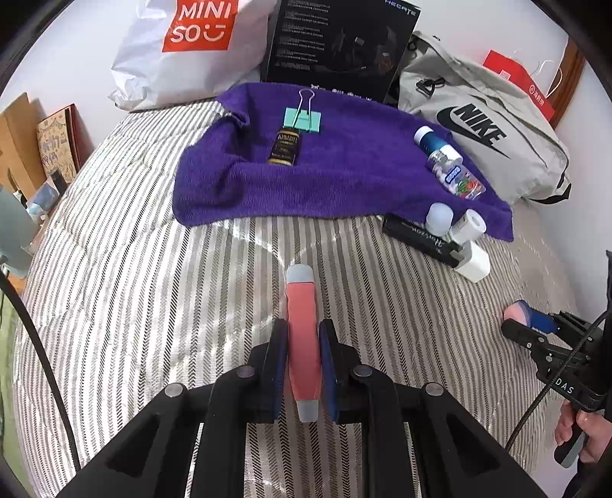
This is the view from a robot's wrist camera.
Say the depth of the pink tube located at (302, 337). I need it in metres. Just the number. Answer: 0.116
Camera-to-pixel (175, 399) range in metres? Just the number. Answer: 0.061
What's the z-distance of pixel (218, 380) from the camera in metres? Just the number. Answer: 0.073
How far is the pink tube located at (302, 337) to pixel (143, 276) in metres? Just the number. Answer: 0.110
Distance from pixel (217, 110) to pixel (431, 183) in metres? Just the number. Answer: 0.295
